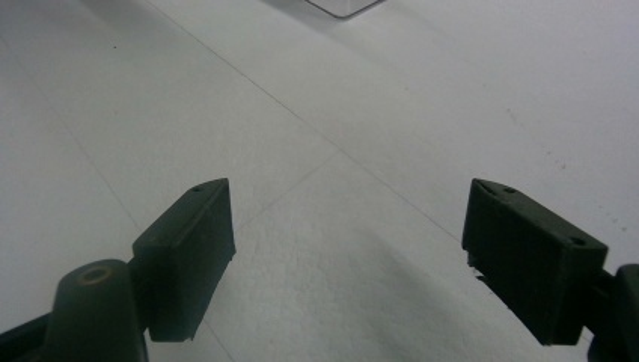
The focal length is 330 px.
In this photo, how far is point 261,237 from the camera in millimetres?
137

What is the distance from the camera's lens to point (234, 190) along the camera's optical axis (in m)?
0.150

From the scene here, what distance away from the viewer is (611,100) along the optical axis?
187mm

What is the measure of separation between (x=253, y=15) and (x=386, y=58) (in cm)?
10.0

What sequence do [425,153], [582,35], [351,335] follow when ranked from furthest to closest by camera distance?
[582,35] → [425,153] → [351,335]

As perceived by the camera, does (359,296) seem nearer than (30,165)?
Yes

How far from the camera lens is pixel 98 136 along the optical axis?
16.6 centimetres

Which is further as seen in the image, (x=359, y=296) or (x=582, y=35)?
(x=582, y=35)

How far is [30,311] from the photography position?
119mm

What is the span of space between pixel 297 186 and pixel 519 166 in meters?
0.109

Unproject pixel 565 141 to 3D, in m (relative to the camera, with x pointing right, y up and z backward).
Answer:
(0.128, 0.021, -0.169)

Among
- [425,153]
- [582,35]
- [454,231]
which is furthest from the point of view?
[582,35]

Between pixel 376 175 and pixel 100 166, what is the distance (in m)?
0.132

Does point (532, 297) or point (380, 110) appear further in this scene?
point (380, 110)

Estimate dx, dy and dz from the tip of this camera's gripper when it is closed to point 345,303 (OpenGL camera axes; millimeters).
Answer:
(1, -40, -10)

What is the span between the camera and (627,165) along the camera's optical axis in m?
0.161

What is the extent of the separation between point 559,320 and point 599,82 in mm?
197

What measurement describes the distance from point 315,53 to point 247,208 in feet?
0.378

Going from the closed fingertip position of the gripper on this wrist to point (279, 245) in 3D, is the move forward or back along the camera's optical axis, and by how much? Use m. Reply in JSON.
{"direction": "forward", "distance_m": 0.023}

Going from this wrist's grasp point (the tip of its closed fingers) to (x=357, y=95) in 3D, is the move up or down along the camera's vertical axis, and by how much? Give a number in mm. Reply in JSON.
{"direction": "up", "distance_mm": 55}

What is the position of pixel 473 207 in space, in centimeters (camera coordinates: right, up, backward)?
(4.3, -0.7, -9.0)

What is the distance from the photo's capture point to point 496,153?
0.538ft

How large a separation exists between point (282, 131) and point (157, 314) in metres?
0.116

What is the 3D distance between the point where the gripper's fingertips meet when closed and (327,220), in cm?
3.1

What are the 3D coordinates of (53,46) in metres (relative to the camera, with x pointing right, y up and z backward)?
(-0.169, 0.086, -0.208)

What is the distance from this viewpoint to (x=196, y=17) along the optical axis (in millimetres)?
229

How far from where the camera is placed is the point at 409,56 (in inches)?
8.12
